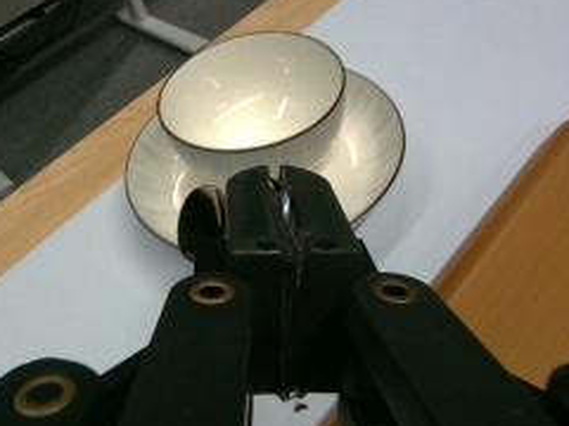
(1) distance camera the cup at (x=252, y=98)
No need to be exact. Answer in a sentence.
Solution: The cup at (x=252, y=98) is at a depth of 35 centimeters.
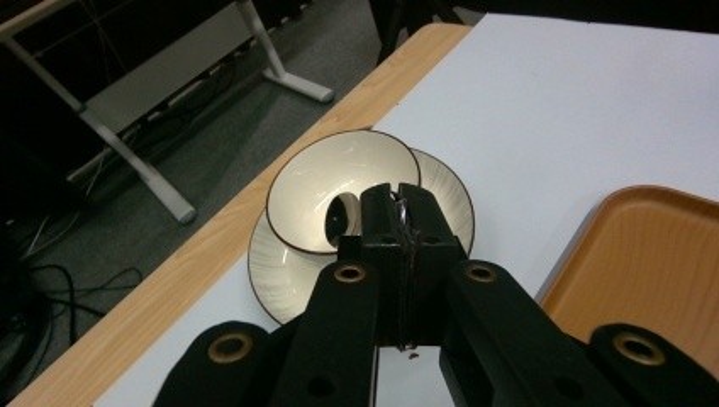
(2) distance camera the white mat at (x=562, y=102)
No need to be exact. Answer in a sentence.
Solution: The white mat at (x=562, y=102) is at a depth of 35 centimeters.
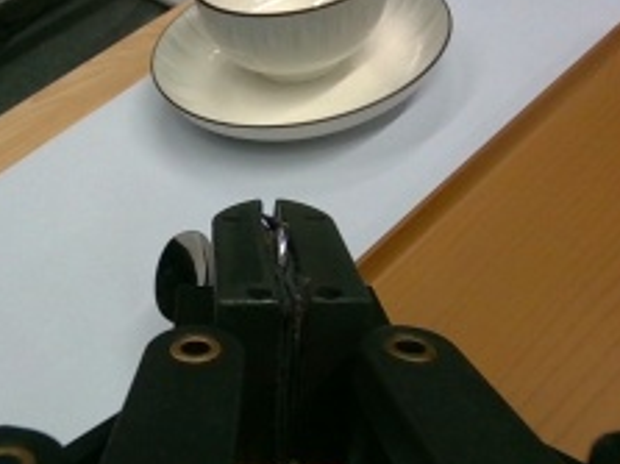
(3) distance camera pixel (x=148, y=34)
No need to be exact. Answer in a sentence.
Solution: Pixel (x=148, y=34) is at a depth of 50 centimeters.
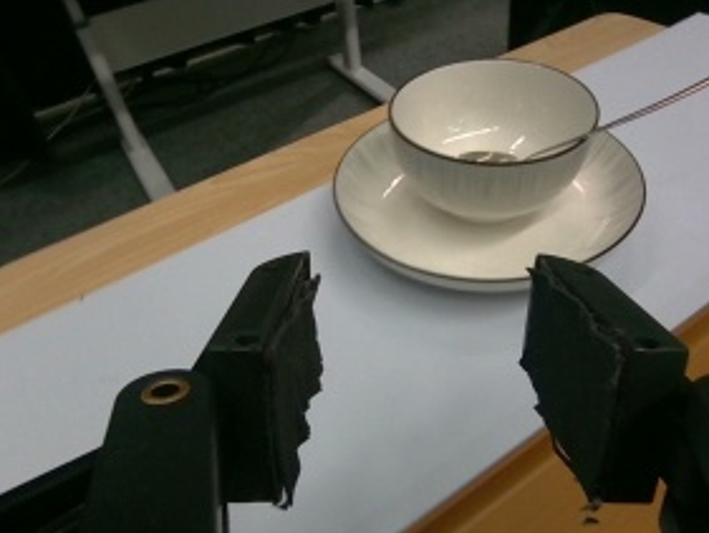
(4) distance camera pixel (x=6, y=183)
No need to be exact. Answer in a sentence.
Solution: Pixel (x=6, y=183) is at a depth of 169 centimeters.
